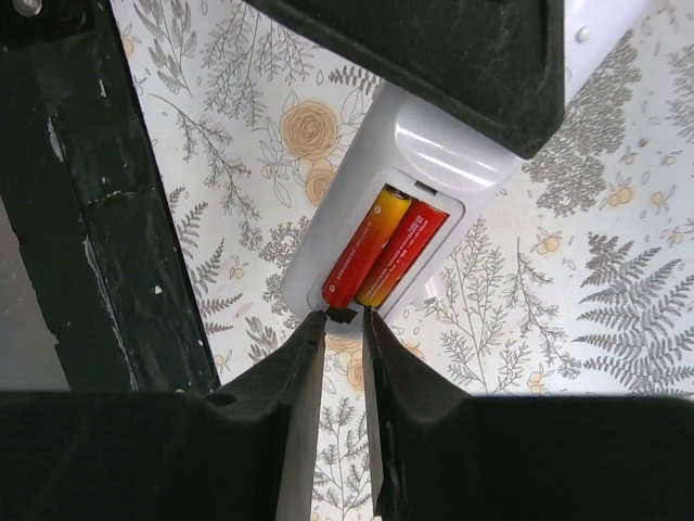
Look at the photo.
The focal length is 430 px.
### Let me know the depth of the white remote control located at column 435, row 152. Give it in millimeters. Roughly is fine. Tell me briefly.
111 millimetres from the camera.

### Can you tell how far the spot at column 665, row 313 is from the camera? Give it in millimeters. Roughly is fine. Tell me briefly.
Looks like 317 millimetres.

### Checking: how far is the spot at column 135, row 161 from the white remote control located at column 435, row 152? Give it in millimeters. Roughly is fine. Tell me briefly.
About 271 millimetres apart.

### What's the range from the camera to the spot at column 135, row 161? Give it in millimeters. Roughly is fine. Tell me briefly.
309 millimetres from the camera.

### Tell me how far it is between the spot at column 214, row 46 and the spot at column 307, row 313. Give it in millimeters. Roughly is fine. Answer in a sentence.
They're about 230 millimetres apart.

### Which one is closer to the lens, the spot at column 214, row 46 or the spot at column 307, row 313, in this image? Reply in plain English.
The spot at column 307, row 313, by the look of it.

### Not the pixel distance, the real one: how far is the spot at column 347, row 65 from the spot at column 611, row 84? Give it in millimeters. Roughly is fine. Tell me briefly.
~179 millimetres

